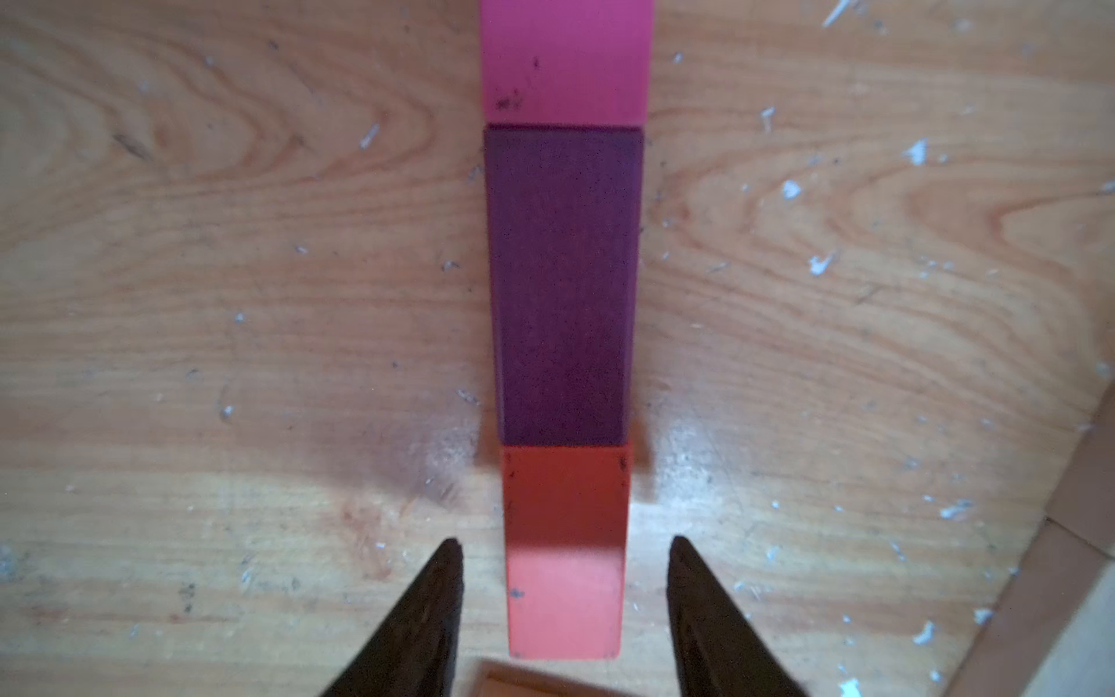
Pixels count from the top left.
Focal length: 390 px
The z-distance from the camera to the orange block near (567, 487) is 9 cm.
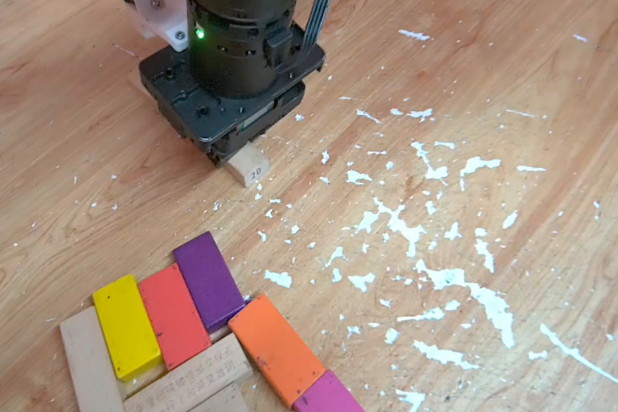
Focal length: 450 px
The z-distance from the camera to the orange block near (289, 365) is 27 cm.
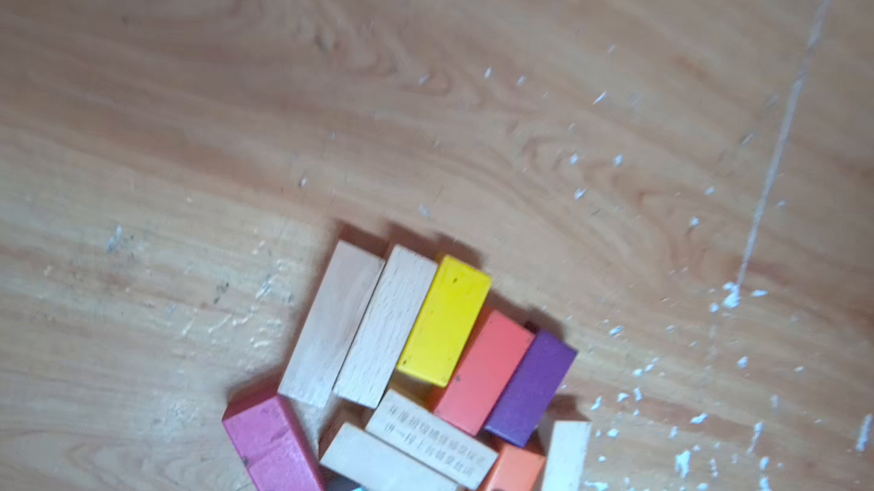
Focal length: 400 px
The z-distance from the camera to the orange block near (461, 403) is 21 cm.
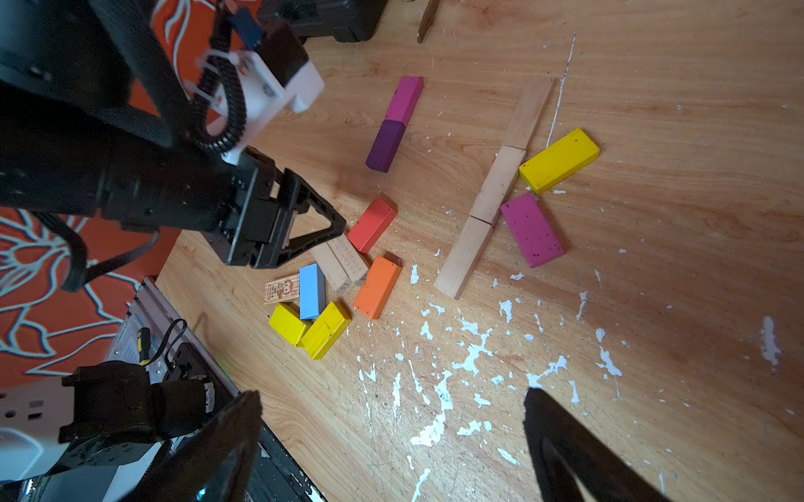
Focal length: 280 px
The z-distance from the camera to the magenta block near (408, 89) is 36 cm.
